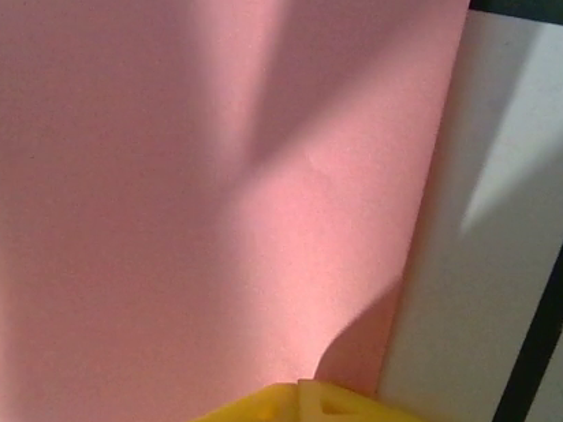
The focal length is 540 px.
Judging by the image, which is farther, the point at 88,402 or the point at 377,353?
the point at 88,402

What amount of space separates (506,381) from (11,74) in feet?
0.389

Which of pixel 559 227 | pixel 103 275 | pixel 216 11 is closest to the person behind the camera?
pixel 559 227

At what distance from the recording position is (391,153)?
82 mm

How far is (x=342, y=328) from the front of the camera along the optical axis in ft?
0.291

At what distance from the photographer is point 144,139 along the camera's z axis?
104 millimetres

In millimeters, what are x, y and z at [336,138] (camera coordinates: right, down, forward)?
(9, -11, 85)

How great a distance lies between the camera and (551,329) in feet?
0.242

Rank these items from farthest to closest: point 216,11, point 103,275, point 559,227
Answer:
point 103,275 → point 216,11 → point 559,227

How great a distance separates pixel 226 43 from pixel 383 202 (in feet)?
0.127

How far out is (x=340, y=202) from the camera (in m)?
0.087

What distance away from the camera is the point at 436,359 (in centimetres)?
8.2

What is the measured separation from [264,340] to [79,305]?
4.6cm

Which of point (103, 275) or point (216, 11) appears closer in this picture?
point (216, 11)

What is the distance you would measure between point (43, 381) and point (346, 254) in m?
0.084

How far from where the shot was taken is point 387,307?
0.085 m

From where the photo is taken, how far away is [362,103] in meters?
0.083

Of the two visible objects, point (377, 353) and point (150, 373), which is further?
point (150, 373)

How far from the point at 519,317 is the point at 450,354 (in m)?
0.012

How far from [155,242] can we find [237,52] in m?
0.040

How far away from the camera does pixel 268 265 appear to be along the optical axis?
0.311ft

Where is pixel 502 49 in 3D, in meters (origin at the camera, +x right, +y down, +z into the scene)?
(0.030, -0.022, 0.073)

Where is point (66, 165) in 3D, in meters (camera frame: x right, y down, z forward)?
(-0.046, -0.010, 0.116)
